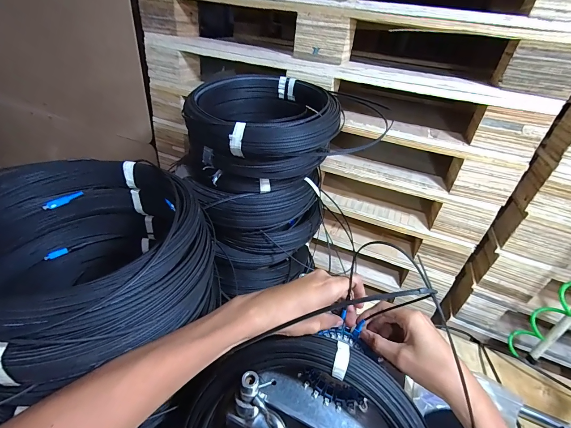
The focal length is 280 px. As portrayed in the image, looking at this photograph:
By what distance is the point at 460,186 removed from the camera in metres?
0.683

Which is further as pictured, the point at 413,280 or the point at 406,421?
the point at 413,280

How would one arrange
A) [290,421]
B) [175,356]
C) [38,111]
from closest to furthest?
[175,356]
[290,421]
[38,111]

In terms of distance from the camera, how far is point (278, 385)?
0.347m

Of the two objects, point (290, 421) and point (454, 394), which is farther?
point (290, 421)

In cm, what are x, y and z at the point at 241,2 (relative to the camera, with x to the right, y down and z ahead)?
(-10.8, -51.7, 69.9)

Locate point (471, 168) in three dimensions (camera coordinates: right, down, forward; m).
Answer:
(0.431, -0.105, 0.660)

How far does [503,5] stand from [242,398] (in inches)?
54.84

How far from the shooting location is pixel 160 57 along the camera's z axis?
2.780 ft

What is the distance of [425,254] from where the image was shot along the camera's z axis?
2.680ft

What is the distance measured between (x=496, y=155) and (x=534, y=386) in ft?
1.818

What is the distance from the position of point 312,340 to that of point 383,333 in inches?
4.88

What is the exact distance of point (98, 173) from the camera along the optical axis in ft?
1.512

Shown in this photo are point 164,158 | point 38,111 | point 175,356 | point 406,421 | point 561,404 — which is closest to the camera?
point 175,356

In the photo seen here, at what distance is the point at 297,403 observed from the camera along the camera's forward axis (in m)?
0.335

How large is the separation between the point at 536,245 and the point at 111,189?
915 mm

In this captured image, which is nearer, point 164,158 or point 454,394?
point 454,394

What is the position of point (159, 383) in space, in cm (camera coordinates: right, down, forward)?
(-11.6, 15.6, 26.2)

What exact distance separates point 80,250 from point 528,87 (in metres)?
0.883

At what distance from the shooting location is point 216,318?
0.305 metres

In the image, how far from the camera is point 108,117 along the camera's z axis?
4.175 ft

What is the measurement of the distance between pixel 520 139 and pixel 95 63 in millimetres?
1405

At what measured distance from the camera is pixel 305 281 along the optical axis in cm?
34.7
